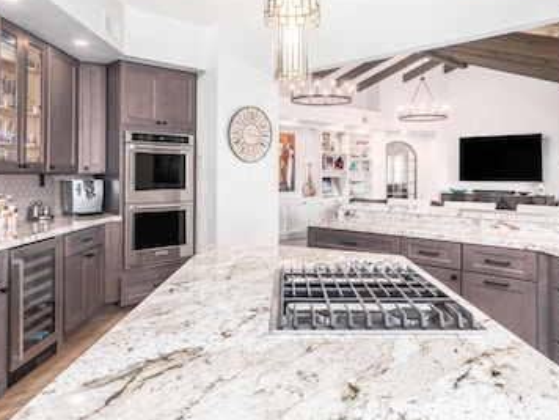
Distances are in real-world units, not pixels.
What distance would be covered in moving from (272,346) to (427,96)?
1081 cm

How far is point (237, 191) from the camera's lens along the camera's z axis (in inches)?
188

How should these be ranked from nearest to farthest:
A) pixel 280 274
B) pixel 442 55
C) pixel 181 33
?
pixel 280 274 → pixel 181 33 → pixel 442 55

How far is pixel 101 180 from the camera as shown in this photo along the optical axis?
4.41 m

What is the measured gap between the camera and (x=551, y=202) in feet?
25.5

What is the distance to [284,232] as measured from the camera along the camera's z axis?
954 centimetres

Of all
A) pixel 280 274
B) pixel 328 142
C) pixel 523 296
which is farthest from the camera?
pixel 328 142

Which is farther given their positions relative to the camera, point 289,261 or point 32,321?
point 32,321

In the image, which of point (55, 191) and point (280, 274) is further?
point (55, 191)

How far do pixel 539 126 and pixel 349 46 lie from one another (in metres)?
6.22

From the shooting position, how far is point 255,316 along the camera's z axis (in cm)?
133

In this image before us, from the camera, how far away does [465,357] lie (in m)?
1.03

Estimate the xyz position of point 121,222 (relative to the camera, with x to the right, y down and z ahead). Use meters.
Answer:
(-1.35, 0.09, 4.28)

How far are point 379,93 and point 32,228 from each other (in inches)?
367

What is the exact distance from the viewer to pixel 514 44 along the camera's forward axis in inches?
241

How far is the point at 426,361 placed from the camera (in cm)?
102

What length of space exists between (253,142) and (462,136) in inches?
270

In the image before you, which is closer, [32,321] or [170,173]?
[32,321]

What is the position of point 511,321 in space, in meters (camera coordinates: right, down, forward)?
(1.39, 0.66, 2.91)

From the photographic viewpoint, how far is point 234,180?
4.75 meters

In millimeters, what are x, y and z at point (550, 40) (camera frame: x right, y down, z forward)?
(3433, -2147, 5771)

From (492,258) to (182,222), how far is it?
2836mm

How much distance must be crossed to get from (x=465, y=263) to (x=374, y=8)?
2.49m
